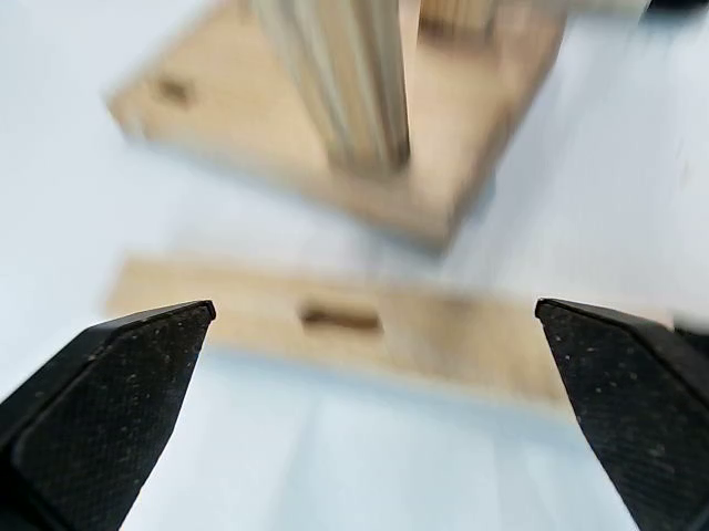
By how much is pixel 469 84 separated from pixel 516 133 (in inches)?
1.47

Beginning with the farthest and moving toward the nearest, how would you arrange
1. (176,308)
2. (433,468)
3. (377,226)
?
(377,226) > (433,468) > (176,308)

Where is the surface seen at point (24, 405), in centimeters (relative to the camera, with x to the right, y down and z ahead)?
(-5.2, 1.8, 5.0)

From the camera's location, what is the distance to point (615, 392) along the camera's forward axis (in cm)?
6.7

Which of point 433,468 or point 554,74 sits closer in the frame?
point 433,468

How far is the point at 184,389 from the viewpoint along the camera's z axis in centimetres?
8.4

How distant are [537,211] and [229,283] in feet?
0.488

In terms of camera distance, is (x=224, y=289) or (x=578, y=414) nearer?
(x=578, y=414)

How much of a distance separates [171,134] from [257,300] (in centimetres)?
12.6

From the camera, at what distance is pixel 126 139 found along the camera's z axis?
0.782 feet

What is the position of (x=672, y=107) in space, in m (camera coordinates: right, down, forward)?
(0.161, -0.093, 0.172)

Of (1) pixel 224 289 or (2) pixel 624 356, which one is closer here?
(2) pixel 624 356

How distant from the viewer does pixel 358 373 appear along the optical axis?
13.6 centimetres

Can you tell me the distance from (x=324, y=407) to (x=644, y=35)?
282mm

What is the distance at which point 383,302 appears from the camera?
140 millimetres

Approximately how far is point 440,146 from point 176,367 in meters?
0.140

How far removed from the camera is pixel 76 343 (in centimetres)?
6.2

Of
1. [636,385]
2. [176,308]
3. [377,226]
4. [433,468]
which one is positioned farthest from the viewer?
[377,226]

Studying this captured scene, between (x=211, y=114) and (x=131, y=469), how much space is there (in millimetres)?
188

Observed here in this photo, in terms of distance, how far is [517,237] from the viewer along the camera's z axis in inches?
6.07

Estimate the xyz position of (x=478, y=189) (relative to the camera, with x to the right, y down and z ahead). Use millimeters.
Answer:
(54, -46, 159)

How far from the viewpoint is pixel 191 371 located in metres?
0.087

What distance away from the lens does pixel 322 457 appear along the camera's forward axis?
12.6 centimetres
